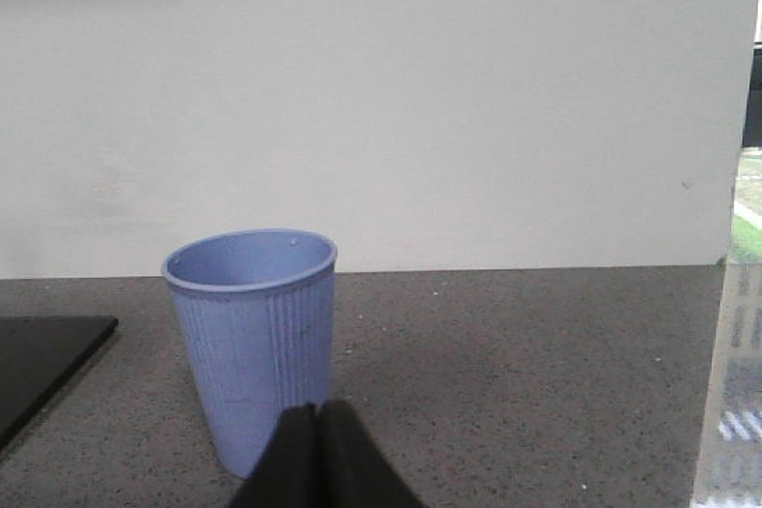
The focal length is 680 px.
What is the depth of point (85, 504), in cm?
33.2
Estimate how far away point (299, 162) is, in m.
0.57
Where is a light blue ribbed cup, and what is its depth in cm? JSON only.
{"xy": [251, 290], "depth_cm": 28.8}
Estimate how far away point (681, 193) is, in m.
0.55
